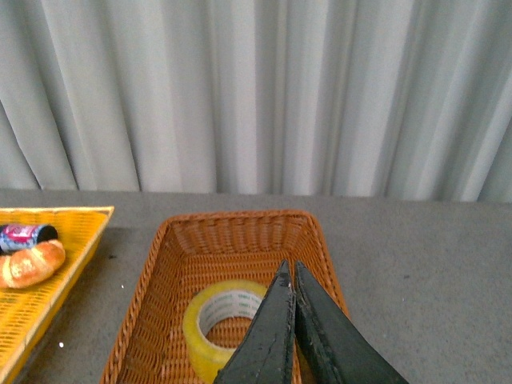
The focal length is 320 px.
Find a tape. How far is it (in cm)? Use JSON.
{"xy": [214, 319], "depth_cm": 38.8}
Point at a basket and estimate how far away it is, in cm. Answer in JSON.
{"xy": [160, 271], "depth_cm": 42.8}
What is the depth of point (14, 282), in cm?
42.9
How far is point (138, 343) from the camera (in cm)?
33.5
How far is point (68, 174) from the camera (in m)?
0.701
